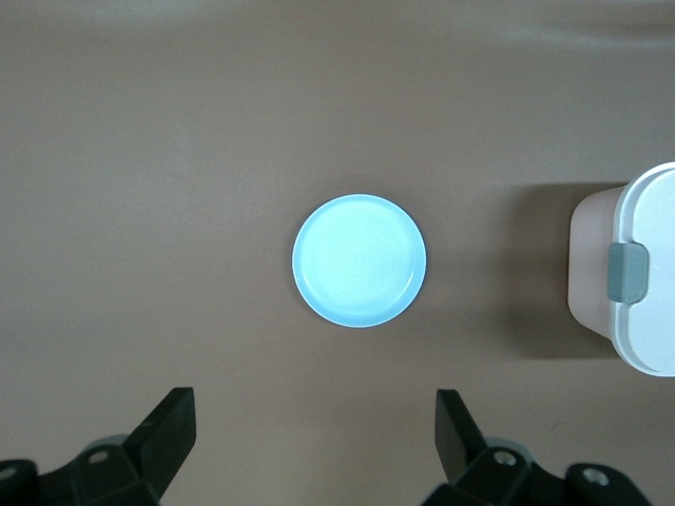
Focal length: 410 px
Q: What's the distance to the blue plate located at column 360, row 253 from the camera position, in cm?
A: About 58.0 centimeters
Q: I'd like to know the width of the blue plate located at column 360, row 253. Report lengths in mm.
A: About 186 millimeters
